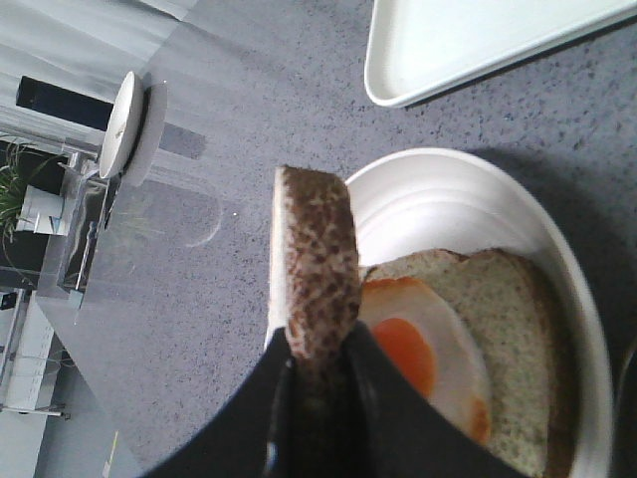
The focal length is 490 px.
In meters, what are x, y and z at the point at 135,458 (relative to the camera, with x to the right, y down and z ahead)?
(-0.175, 0.225, 0.483)

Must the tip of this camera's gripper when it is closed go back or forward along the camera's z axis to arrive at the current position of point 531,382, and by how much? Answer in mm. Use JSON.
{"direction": "forward", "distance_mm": 34}

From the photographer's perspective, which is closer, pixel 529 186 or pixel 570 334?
pixel 570 334

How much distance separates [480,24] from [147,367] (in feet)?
1.503

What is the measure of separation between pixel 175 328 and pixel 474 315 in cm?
37.1

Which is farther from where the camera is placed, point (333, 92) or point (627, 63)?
point (333, 92)

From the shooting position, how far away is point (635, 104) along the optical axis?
0.168 meters

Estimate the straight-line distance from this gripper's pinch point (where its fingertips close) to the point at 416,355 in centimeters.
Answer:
7.3

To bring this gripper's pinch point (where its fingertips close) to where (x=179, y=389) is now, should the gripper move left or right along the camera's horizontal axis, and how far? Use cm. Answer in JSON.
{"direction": "left", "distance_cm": 12.2}

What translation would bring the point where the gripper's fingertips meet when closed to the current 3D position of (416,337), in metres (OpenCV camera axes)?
(0.035, 0.009, 0.065)

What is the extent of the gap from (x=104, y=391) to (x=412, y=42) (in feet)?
1.996

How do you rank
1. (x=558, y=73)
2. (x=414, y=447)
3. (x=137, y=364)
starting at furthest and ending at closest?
(x=137, y=364) → (x=558, y=73) → (x=414, y=447)

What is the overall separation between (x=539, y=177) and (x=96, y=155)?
130.7cm

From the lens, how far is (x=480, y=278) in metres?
0.172

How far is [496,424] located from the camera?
15.8cm

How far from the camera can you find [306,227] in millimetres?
109

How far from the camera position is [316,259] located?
10.5 centimetres

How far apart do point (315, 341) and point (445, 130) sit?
16.8 cm

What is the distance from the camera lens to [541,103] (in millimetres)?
199

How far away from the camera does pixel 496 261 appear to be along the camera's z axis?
0.170 m

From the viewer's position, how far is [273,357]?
9.6 cm

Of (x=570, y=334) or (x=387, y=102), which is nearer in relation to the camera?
(x=570, y=334)

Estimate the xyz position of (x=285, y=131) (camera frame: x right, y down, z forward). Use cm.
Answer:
(-2.4, -7.5, 38.4)

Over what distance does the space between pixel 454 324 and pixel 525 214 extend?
45mm

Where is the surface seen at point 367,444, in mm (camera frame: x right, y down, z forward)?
(8, 32, 74)

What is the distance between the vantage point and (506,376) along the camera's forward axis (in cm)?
15.8

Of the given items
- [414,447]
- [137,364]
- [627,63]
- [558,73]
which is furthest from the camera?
[137,364]
